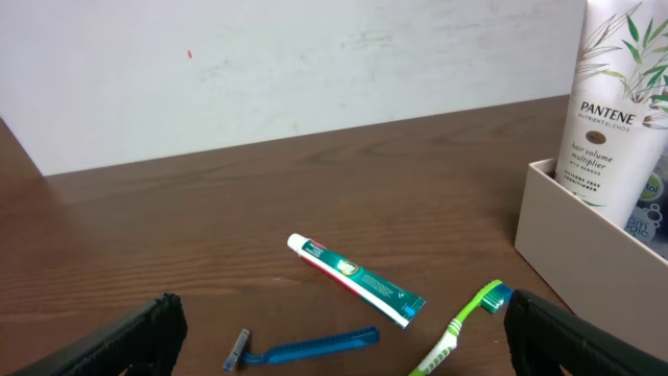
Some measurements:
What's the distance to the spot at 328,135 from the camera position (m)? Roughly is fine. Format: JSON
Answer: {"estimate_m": 0.60}
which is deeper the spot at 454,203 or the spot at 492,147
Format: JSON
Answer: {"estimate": "spot at 492,147"}
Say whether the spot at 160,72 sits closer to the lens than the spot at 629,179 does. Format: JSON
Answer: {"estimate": false}
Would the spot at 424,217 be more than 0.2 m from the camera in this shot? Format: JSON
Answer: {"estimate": true}
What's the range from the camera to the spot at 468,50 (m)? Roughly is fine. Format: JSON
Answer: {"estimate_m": 0.55}
